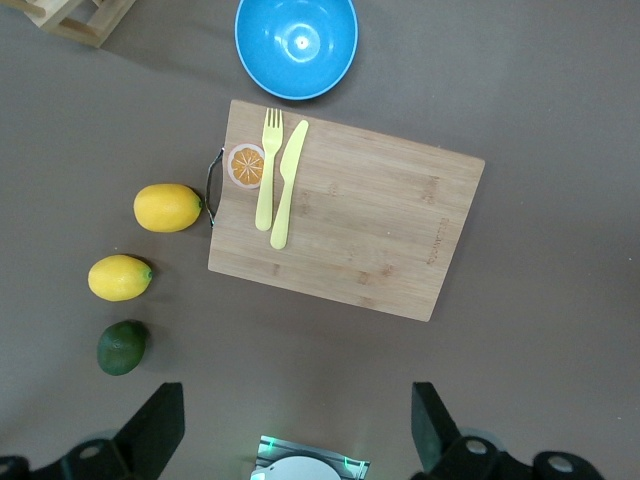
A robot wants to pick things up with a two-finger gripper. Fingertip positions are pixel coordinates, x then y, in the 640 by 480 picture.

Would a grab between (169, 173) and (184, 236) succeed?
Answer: Yes

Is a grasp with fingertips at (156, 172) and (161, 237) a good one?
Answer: Yes

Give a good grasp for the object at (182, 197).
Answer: [[170, 175], [170, 236]]

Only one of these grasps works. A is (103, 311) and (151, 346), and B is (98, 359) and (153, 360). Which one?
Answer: B

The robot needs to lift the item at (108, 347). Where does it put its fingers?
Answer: [[99, 326], [146, 364]]

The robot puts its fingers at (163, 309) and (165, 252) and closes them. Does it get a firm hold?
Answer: No

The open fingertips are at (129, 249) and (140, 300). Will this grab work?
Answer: Yes

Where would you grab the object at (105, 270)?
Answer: [[101, 250], [143, 299]]

